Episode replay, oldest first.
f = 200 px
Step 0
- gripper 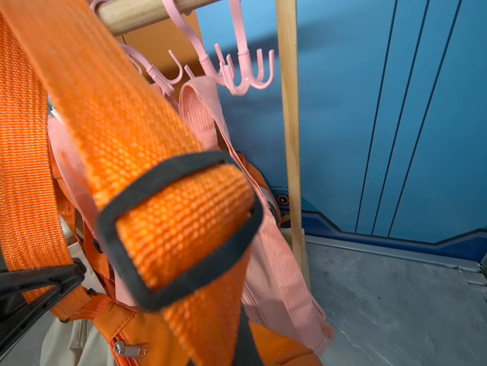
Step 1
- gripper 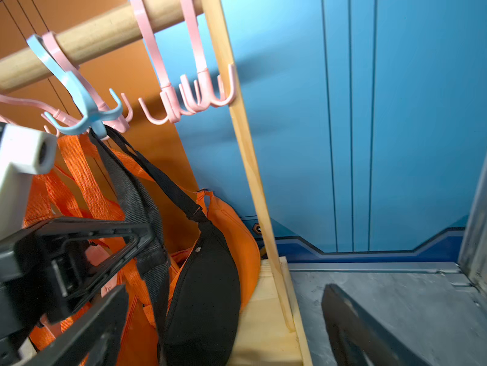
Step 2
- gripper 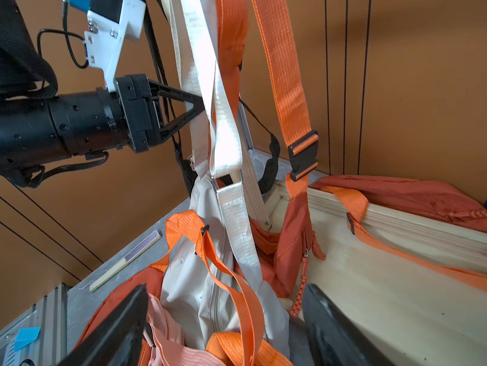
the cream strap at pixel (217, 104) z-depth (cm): 21
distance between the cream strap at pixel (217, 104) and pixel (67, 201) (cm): 54
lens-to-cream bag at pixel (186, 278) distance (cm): 35
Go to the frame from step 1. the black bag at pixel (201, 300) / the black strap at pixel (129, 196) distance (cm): 34
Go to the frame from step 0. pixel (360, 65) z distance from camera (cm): 37
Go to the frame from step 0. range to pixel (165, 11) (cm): 19
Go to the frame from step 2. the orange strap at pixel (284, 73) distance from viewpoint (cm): 21
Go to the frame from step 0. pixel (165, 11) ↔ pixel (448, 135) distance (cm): 50
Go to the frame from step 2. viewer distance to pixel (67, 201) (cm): 50
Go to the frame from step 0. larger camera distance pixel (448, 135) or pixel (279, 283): pixel (448, 135)
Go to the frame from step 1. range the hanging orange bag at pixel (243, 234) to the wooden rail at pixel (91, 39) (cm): 43
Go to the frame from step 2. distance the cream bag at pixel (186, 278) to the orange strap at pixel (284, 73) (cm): 32
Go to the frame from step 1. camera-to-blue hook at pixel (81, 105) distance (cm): 16
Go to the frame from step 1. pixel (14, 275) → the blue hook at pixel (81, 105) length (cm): 12
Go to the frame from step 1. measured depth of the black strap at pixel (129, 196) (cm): 19
